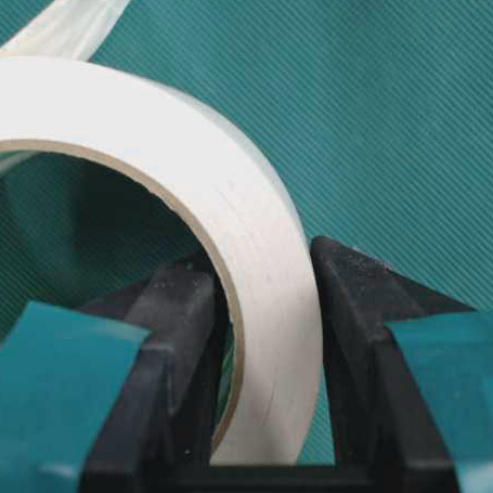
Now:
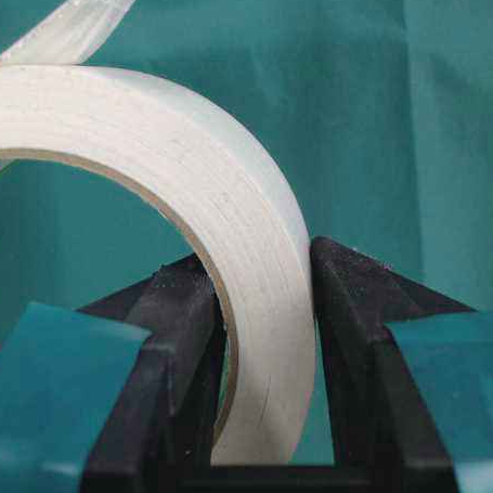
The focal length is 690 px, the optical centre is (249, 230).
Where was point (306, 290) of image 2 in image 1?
moved
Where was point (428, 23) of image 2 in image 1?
out of view
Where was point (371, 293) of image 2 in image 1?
on the gripper
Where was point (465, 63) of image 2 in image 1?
out of view
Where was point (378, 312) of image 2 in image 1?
on the gripper
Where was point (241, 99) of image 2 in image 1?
out of view
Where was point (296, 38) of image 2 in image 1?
out of view
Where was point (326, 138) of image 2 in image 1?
out of view
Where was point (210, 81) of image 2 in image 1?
out of view
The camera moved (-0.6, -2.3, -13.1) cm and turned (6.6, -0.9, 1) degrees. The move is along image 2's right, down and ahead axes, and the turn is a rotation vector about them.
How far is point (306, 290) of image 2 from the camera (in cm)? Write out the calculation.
Match in image 1: it moved, so can't triangulate
Estimated depth ≈ 12.4 cm
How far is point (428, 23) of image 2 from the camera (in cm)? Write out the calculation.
Match in image 1: out of view, so can't triangulate
Estimated depth ≈ 32.0 cm
